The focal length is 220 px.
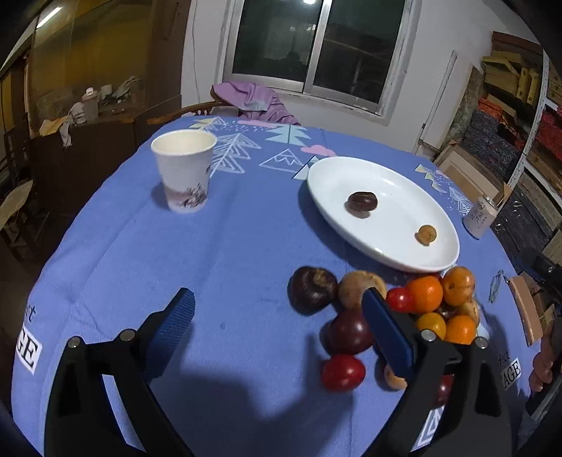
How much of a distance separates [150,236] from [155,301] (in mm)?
78

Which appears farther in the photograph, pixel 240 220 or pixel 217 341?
pixel 240 220

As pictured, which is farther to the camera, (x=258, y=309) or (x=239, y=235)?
(x=239, y=235)

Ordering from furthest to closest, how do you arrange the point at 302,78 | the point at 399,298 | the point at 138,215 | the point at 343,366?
the point at 302,78 > the point at 138,215 > the point at 399,298 > the point at 343,366

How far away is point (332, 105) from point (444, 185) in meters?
0.978

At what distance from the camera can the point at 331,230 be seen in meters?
0.263

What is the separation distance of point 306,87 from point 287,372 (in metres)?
1.495

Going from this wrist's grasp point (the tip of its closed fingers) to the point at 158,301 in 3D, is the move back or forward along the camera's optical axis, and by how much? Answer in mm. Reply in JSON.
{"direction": "forward", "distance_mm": 28}

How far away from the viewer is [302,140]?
0.459 meters

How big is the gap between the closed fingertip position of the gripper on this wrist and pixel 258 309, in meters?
0.057

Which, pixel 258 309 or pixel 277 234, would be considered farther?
pixel 277 234

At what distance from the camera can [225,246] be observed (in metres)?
0.217

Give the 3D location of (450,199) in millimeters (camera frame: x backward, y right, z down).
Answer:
(-432, 456, -86)

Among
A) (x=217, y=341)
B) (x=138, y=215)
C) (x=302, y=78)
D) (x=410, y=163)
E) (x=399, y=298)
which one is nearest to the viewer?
(x=217, y=341)

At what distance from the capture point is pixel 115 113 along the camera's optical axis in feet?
2.359

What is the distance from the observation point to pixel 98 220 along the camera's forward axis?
197 mm

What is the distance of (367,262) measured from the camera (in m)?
0.234

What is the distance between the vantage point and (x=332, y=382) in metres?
0.121

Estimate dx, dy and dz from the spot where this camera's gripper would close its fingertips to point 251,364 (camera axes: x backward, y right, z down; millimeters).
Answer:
(-9, -20, 65)

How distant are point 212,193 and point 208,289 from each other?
0.474 feet

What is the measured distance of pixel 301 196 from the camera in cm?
30.5

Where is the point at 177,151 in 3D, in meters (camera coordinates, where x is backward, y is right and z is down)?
(-0.229, -0.121, -0.097)

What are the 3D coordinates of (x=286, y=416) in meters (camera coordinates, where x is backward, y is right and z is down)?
(-0.113, 0.006, 0.133)

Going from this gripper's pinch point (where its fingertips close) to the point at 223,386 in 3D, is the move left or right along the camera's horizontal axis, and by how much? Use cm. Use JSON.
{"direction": "left", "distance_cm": 3.9}

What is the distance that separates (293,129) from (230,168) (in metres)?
0.255

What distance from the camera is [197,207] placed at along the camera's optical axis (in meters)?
0.246

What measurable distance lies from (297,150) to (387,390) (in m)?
0.421
